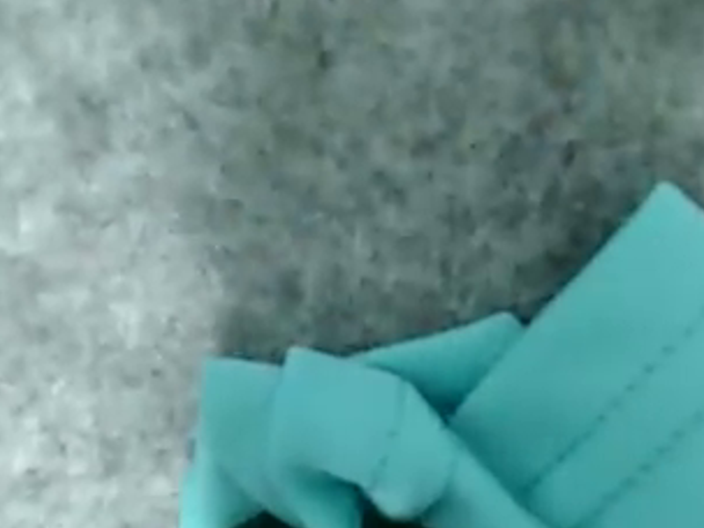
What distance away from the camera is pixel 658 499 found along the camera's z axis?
0.356ft

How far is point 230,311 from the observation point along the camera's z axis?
11.0 centimetres

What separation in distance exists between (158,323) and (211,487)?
0.019 metres

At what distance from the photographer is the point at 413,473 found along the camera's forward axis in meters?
0.107

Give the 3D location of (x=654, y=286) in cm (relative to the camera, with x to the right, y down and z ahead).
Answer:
(3.0, 0.2, 10.4)

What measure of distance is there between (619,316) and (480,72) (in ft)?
0.091

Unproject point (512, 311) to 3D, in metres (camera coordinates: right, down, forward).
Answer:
(0.017, 0.005, 0.109)

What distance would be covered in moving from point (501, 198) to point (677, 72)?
0.020m

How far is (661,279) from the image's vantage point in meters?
0.104

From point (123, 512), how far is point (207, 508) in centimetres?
1.1

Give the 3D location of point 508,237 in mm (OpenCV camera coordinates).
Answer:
(16, -3, 107)

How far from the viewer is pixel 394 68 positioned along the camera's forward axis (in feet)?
0.329

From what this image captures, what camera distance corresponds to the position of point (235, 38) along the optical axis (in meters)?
0.100

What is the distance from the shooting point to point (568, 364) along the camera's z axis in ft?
0.348

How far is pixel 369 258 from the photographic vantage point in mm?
108

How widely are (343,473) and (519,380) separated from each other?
0.021m

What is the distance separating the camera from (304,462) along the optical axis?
0.107 m
